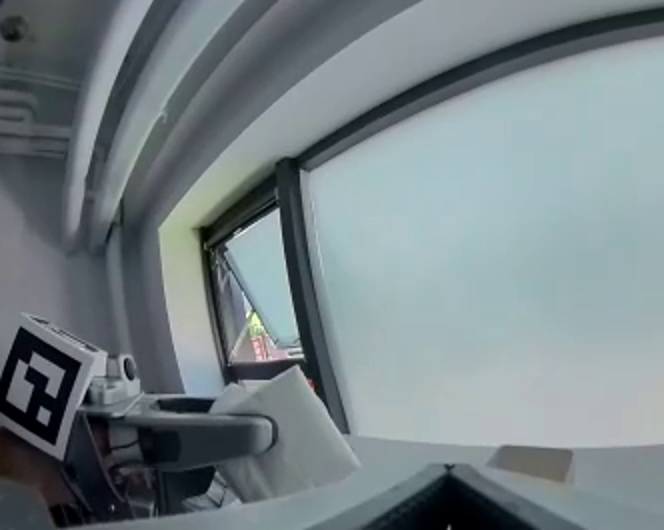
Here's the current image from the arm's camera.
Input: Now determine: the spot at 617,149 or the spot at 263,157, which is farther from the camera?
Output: The spot at 263,157
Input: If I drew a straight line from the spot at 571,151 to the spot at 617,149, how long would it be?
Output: Approximately 12.6 cm
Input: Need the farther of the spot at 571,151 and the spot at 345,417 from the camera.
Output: The spot at 345,417
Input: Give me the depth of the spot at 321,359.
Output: Approximately 120.0 cm
